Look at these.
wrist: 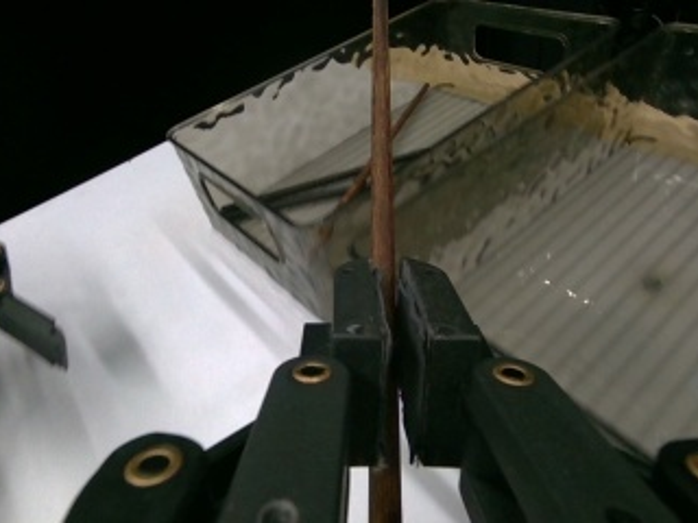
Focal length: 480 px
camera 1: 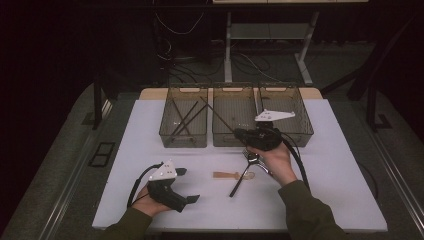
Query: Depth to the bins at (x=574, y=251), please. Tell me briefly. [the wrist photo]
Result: 269 millimetres.
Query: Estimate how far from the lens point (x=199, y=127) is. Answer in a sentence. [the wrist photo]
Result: The camera is 310 millimetres from point (x=199, y=127).
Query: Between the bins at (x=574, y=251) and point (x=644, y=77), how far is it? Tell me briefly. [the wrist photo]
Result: About 129 millimetres apart.
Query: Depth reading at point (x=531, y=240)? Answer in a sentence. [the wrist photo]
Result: I'd estimate 282 millimetres.
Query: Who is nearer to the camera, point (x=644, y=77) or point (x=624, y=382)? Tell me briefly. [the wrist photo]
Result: Point (x=624, y=382), I think.
